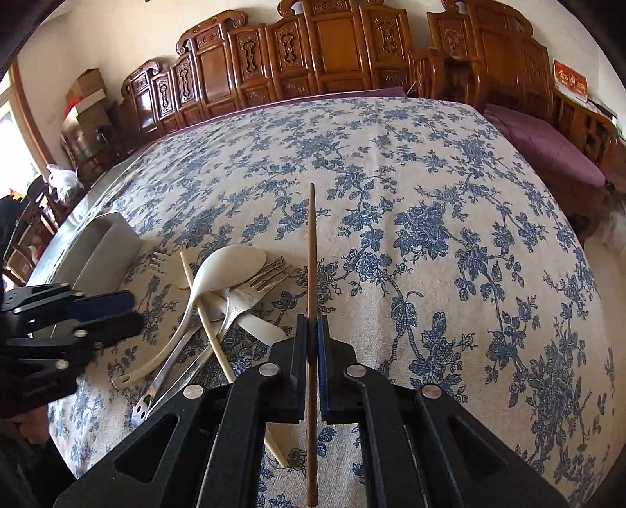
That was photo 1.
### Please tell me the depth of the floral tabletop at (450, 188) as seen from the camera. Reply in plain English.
I'd say 21.1 cm.

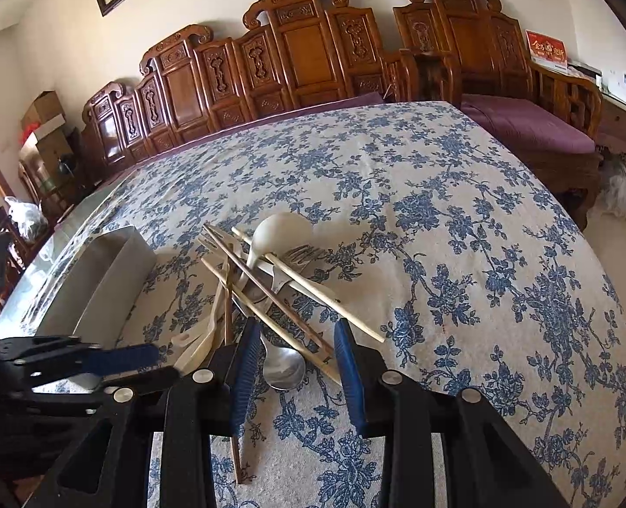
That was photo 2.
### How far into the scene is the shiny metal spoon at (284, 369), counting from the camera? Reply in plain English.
I'd estimate 16.4 cm.

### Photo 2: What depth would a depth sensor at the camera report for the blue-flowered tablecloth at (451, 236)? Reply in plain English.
Maybe 22.8 cm.

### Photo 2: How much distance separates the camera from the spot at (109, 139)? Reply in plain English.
The spot at (109, 139) sits about 134.9 cm away.

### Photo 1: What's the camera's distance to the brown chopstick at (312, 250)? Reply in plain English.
Estimated at 14.9 cm.

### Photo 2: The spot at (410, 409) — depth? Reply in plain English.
The camera is 6.5 cm from the spot at (410, 409).

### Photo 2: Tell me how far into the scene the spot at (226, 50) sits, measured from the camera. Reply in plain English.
The camera is 101.9 cm from the spot at (226, 50).

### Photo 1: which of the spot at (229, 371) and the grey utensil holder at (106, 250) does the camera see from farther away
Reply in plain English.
The grey utensil holder at (106, 250) is deeper.

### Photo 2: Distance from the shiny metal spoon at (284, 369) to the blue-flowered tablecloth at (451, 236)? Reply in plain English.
I'd say 18.6 cm.

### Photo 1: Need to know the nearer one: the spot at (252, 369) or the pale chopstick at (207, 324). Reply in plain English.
The spot at (252, 369) is closer to the camera.

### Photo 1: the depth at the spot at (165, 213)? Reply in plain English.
I'd say 29.0 cm.

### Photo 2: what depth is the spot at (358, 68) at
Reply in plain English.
Roughly 100.7 cm from the viewpoint.

